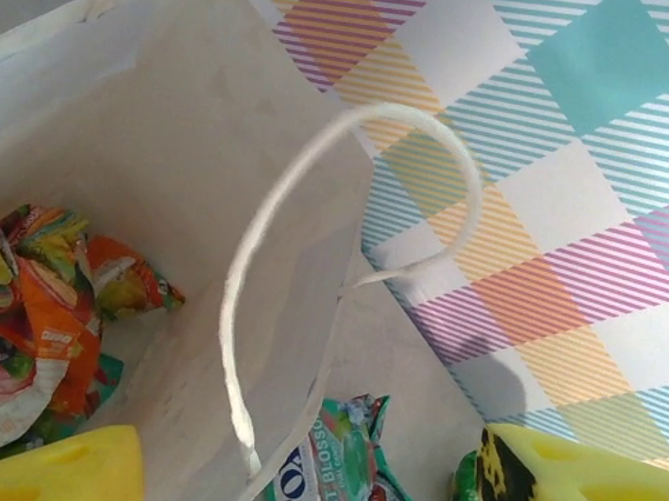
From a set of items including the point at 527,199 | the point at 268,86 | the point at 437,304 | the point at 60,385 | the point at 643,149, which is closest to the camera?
the point at 268,86

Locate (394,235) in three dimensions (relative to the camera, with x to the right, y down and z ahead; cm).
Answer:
(6.8, -1.7, 62.7)

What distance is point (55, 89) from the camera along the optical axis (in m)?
0.21

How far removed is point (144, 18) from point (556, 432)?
62.3cm

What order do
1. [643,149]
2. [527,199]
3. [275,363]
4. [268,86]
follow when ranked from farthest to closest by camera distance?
[527,199]
[643,149]
[268,86]
[275,363]

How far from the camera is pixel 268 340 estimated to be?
231 millimetres

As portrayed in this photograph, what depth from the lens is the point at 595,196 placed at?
50.3cm

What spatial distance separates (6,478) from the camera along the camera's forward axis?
0.227 ft

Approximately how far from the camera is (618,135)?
47.1 centimetres

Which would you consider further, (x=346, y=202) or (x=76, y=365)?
(x=76, y=365)

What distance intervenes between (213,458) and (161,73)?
0.586ft

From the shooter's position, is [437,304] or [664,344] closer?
[664,344]

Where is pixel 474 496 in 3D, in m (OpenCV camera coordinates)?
(0.134, 0.237, 0.529)

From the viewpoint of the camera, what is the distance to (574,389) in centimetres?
60.8

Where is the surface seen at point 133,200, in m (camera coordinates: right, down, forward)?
(-0.126, -0.031, 0.332)

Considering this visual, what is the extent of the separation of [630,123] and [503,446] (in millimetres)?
459

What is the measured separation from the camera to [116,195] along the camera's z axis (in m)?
0.33

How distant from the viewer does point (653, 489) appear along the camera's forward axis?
0.07 metres

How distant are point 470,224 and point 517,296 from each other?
95 mm

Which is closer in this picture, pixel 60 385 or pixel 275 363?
pixel 275 363

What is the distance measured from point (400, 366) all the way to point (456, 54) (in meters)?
0.33

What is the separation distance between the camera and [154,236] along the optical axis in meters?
0.35

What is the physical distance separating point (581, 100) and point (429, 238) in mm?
206
